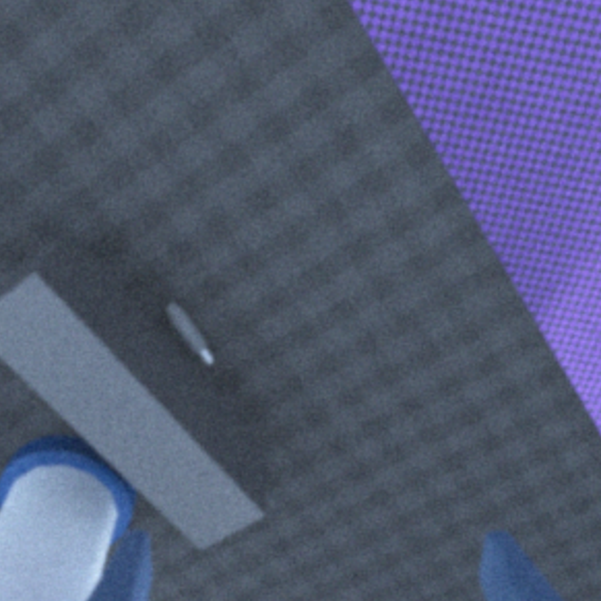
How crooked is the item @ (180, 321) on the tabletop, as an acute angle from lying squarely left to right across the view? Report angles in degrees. 61
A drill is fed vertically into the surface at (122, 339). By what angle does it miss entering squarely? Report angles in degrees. 90
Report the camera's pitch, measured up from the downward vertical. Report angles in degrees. 26
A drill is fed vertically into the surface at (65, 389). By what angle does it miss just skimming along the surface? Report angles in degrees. 90
